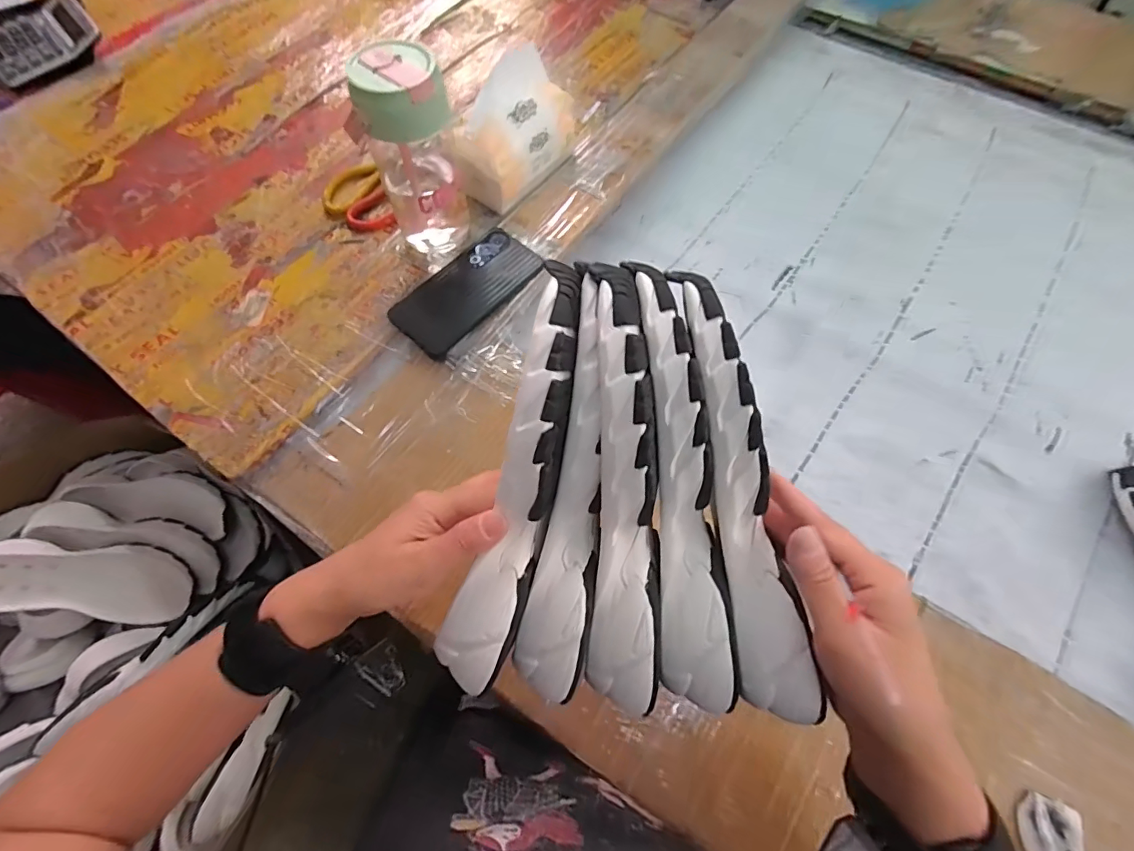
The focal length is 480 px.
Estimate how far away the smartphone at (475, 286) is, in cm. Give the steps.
Edge pixels: (411, 340), (521, 242)
Physical size parallel to the image plane ≈ 15.9 cm
Size in the image = √((521 - 411)² + (340 - 242)²) = 147 px
Depth = focal length · physical size / size in the image = 480 · 15.9 / 147 = 51.9 cm
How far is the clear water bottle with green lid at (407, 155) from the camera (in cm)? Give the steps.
Edge pixels: (393, 40), (433, 268)
Physical size parallel to the image plane ≈ 23.6 cm
Size in the image = √((433 - 393)² + (268 - 40)²) = 231 px
Depth = focal length · physical size / size in the image = 480 · 23.6 / 231 = 49.0 cm
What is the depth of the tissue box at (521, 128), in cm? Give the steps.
Edge pixels: (545, 67), (466, 193)
Physical size parallel to the image plane ≈ 17.6 cm
Size in the image = √((545 - 466)² + (193 - 67)²) = 149 px
Depth = focal length · physical size / size in the image = 480 · 17.6 / 149 = 56.7 cm
